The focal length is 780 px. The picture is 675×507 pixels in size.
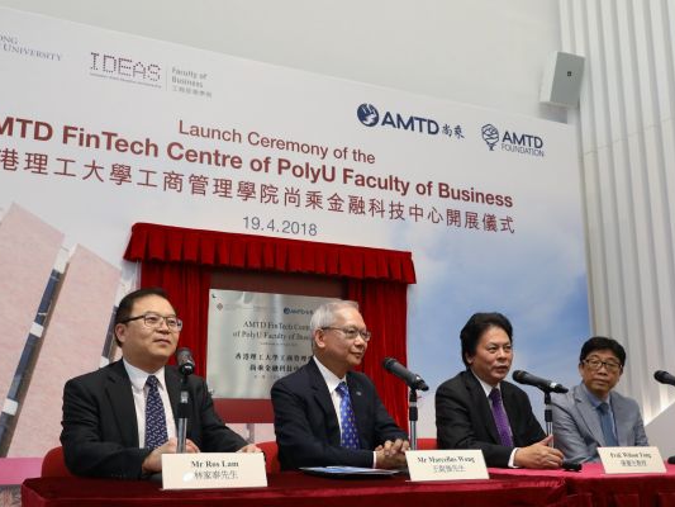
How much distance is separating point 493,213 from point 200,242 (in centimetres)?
218

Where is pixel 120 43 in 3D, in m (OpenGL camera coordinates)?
(-1.26, 1.22, -4.52)

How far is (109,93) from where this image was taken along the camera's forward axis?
14.6 ft

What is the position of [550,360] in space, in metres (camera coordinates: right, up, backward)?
(1.49, -0.75, -5.52)

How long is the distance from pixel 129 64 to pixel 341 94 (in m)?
1.42

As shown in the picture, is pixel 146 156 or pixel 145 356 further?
pixel 146 156

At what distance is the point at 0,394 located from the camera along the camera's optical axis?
3.88 meters

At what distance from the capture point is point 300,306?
488cm

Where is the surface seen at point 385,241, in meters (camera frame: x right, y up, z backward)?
(0.32, 0.08, -5.16)

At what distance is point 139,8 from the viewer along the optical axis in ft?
16.9

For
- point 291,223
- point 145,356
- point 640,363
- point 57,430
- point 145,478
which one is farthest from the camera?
point 640,363

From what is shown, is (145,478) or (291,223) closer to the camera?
(145,478)

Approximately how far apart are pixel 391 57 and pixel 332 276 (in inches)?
76.8

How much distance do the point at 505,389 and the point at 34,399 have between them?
237 cm

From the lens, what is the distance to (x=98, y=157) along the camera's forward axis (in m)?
4.34

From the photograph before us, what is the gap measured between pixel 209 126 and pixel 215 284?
96 centimetres

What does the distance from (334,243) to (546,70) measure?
276cm

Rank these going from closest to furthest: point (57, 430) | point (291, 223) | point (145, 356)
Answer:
point (145, 356) → point (57, 430) → point (291, 223)

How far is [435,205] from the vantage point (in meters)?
5.38

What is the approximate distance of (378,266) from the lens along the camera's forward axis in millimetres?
5014

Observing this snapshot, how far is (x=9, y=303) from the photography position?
13.1 feet

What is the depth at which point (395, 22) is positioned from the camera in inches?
238
